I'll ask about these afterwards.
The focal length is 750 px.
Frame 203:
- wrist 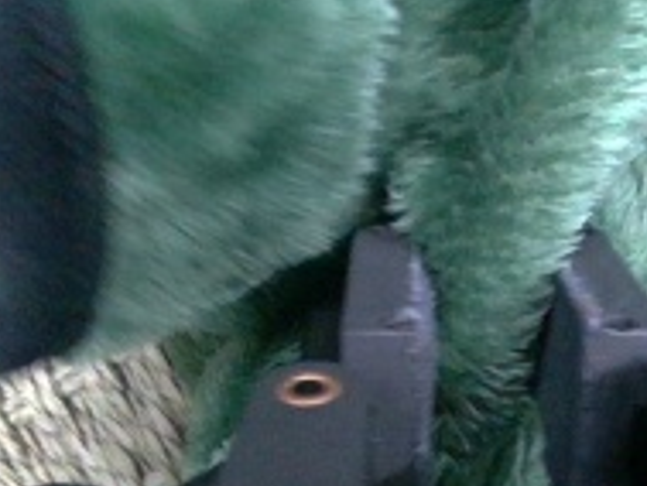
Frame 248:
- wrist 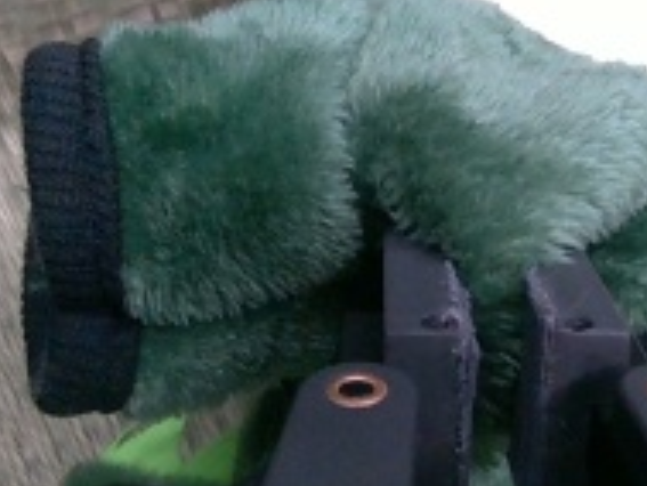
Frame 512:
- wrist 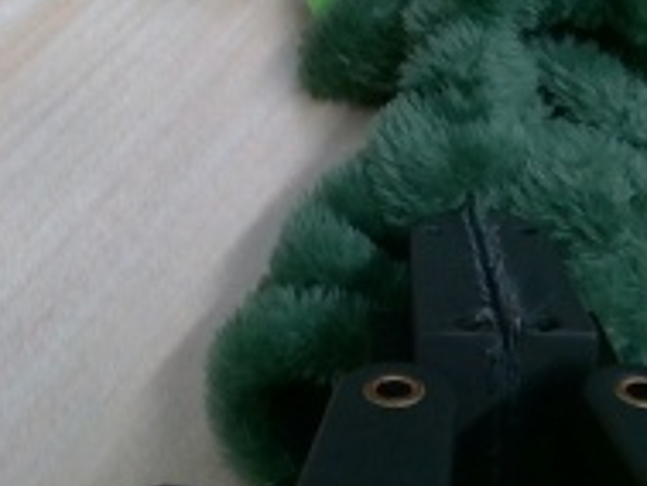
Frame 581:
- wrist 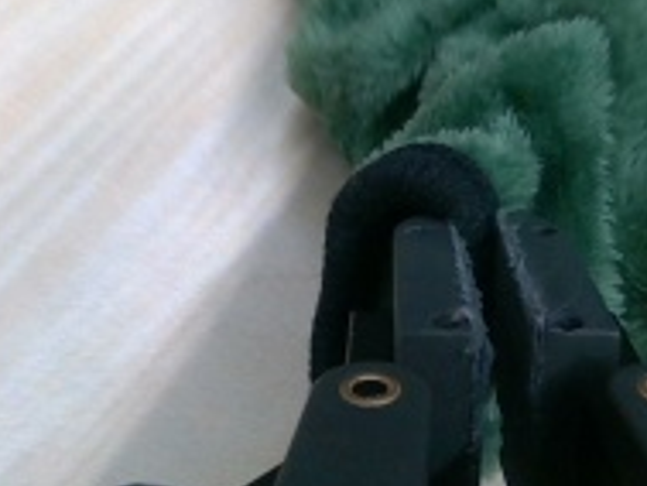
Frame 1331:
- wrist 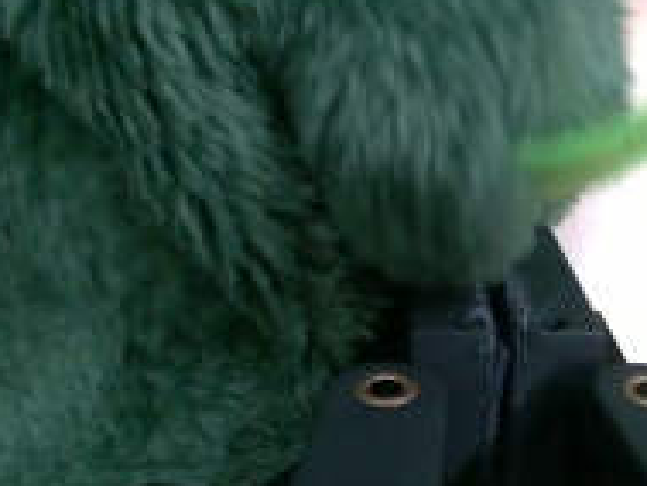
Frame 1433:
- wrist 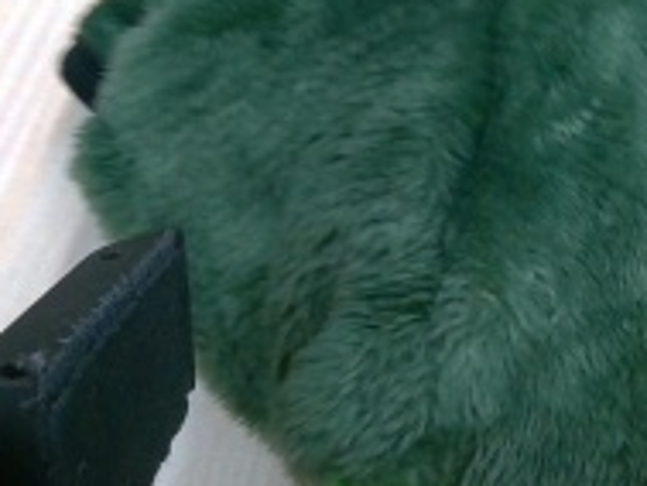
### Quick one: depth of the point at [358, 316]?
approximately 10.7 centimetres

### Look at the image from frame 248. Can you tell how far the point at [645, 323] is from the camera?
approximately 10.0 centimetres

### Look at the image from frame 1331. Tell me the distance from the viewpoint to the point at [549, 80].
approximately 8.0 centimetres

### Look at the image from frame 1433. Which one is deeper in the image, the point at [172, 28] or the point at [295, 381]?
the point at [172, 28]

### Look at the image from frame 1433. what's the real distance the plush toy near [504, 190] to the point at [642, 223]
approximately 2.0 centimetres

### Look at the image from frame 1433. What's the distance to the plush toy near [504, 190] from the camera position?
approximately 10.4 centimetres

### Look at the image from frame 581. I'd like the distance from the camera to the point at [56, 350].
approximately 14.0 centimetres

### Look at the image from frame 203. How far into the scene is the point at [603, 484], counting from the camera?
approximately 7.7 centimetres

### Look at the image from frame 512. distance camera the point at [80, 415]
approximately 10.5 centimetres

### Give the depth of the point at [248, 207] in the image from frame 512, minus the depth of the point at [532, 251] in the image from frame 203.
3.5 centimetres

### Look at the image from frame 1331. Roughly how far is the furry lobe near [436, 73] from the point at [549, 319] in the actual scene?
approximately 2.9 centimetres

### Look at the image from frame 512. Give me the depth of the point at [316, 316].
approximately 8.7 centimetres

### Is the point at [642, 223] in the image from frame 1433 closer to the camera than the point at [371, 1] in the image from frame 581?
yes

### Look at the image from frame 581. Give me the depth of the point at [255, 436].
approximately 13.6 centimetres

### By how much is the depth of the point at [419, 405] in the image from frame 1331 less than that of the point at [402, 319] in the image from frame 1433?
3.6 centimetres

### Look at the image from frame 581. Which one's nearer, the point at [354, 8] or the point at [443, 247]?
the point at [443, 247]

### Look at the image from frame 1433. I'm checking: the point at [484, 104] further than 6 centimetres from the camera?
yes

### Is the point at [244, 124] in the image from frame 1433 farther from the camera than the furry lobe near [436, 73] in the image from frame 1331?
yes

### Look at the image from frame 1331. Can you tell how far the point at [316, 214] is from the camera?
approximately 8.6 centimetres

